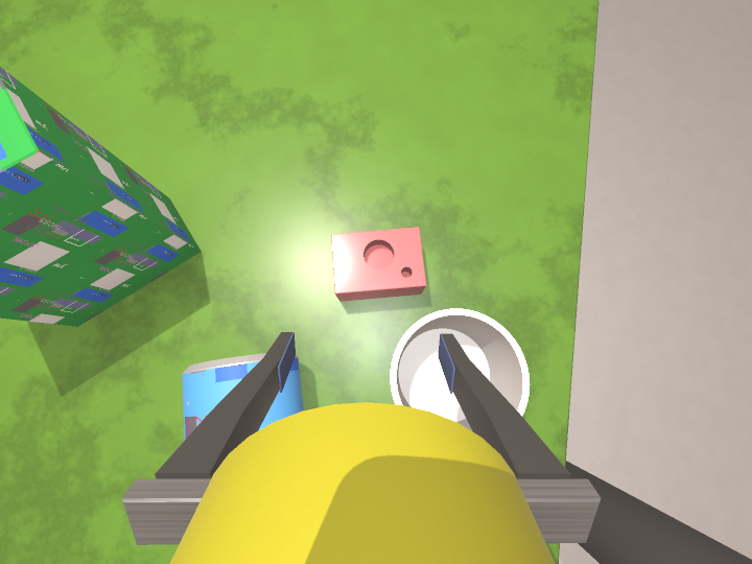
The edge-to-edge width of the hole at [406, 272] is 8 millimeters.
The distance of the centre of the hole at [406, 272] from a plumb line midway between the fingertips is 62 millimeters.
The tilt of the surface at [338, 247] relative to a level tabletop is 0 deg.
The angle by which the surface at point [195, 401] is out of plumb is 62 deg.
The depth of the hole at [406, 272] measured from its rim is 14 millimeters.
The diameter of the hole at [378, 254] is 23 millimeters.
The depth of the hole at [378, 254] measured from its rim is 12 millimeters.
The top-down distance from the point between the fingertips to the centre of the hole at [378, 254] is 71 millimeters.
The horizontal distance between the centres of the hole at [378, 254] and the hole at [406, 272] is 25 millimeters.
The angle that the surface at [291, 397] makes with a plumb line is 20 deg.
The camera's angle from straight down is 13 deg.
